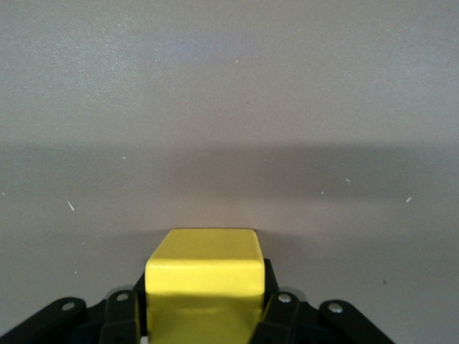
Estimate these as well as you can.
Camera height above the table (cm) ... 14.8
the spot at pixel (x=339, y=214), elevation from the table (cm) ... 0.0
